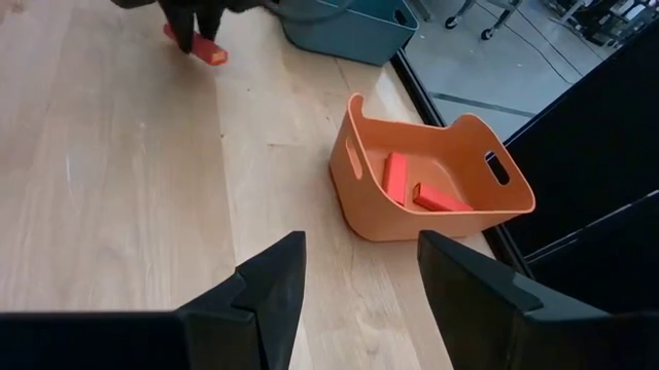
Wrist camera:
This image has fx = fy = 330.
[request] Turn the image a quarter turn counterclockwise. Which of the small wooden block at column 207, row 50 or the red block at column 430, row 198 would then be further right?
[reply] The red block
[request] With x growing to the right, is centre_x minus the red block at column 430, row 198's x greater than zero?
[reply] No
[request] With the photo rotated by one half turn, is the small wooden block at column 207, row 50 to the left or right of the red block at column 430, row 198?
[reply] Right
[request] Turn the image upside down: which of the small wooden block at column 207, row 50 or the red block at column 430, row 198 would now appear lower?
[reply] The small wooden block
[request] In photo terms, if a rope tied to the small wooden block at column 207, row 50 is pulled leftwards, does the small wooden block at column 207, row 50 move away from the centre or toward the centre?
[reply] Away from the centre
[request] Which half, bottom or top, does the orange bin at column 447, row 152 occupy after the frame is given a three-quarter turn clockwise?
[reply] Top
